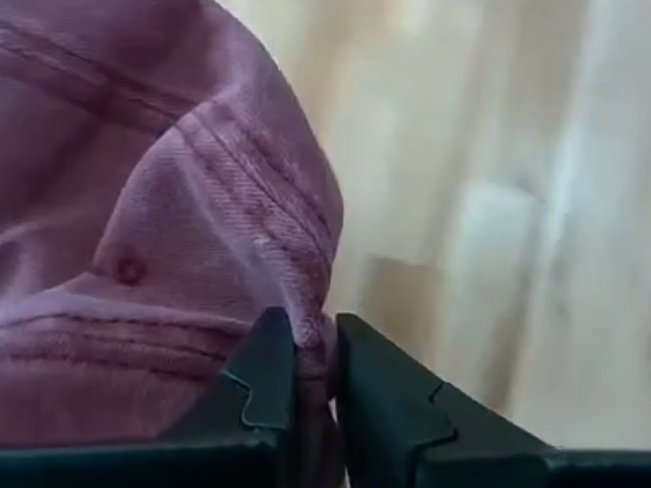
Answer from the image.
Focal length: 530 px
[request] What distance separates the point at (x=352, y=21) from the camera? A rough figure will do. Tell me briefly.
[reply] The camera is 13 inches from the point at (x=352, y=21).
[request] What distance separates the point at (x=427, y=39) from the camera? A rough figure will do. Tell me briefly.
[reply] The camera is 13 inches from the point at (x=427, y=39).
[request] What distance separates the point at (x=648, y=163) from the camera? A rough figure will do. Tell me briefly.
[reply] The camera is 11 inches from the point at (x=648, y=163).
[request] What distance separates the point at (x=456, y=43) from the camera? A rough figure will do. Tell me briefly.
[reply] The camera is 12 inches from the point at (x=456, y=43).
